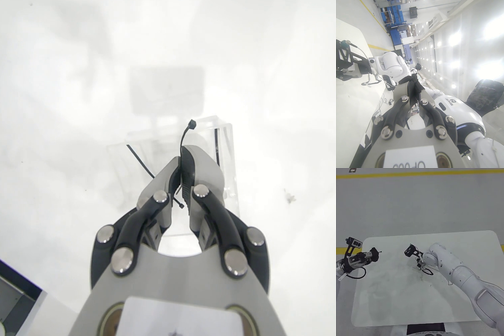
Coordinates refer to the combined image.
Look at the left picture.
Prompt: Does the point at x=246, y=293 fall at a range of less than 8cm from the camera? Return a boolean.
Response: True

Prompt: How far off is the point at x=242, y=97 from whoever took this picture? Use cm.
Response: 11.9cm

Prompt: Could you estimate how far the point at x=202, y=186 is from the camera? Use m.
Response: 0.086m

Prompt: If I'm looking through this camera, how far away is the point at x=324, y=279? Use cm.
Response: 18.7cm

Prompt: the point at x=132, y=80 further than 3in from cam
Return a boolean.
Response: True

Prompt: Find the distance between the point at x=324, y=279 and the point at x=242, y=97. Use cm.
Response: 25.5cm

